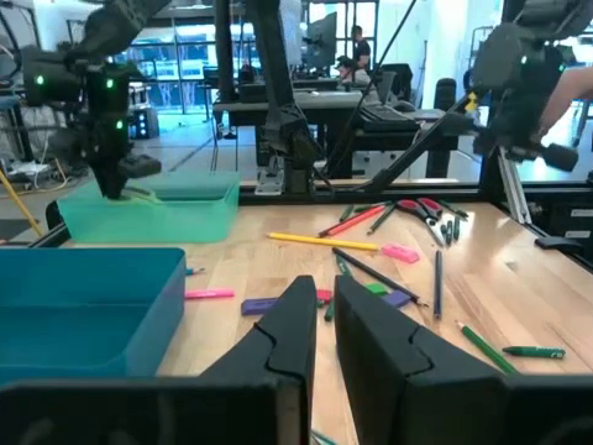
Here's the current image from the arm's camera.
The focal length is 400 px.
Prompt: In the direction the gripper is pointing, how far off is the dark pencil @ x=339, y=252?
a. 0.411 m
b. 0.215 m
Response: a.

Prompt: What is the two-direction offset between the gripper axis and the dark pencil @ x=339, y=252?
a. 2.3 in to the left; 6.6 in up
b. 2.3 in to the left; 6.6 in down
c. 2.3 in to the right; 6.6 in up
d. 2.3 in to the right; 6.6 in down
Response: d.

